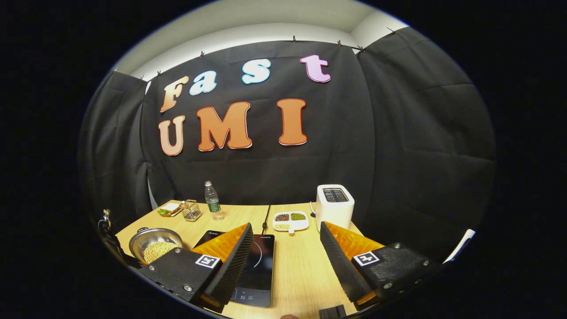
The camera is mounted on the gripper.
Where along the depth axis is the big black cloth wall @ (398, 146), counting from the camera? Reply in plain English. 23.8 inches or so.
Guess how far the spot at pixel (332, 238) is from the lens. Reply in plain English. 4.1 inches.
How far off is the toaster @ (335, 204) from whoever took this picture? Reply in plain English. It's roughly 16.1 inches from the lens.
In this image, which is closer: the spot at pixel (339, 212) or the light wooden table @ (301, 266)? Reply in plain English. The light wooden table @ (301, 266) is nearer the lens.
The spot at pixel (279, 94) or the spot at pixel (335, 223), farther from camera? Reply in plain English. The spot at pixel (279, 94) is further.
Compute the norm of the vector from the spot at pixel (308, 180) to the big black cloth wall @ (398, 146). Reply in plain English. Estimated: 23.8 inches.
How far is the spot at pixel (355, 178) from where the picture was taken? Reply in plain English. Estimated at 32.7 inches.
